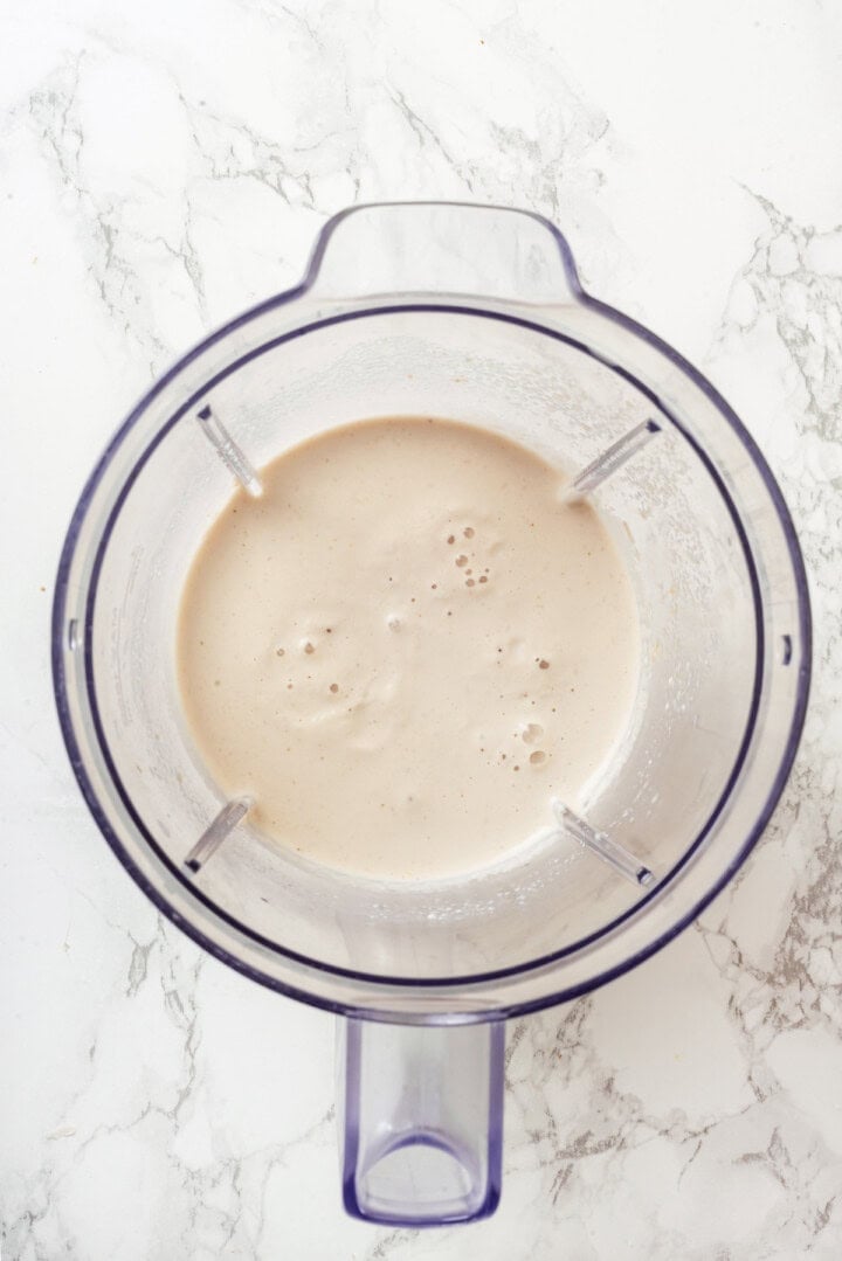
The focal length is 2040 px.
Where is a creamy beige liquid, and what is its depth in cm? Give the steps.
Position in the image: (406, 649)
Edges: (223, 792), (587, 505)
Apparent size = √((587 − 223)² + (792 − 505)²) = 464 px
True size ≈ 11.6 cm
Distance = focal length × true size / apparent size = 2040 × 11.6 / 464 = 51.0 cm
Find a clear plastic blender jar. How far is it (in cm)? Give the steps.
Position in the image: (667, 770)
Edges: (425, 1217), (455, 210)
Apparent size = √((455 − 425)² + (1217 − 210)²) = 1007 px
True size ≈ 23.7 cm
Distance = focal length × true size / apparent size = 2040 × 23.7 / 1007 = 48.0 cm
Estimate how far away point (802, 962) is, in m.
0.554
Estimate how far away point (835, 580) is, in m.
0.549
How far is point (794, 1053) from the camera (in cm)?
55.5
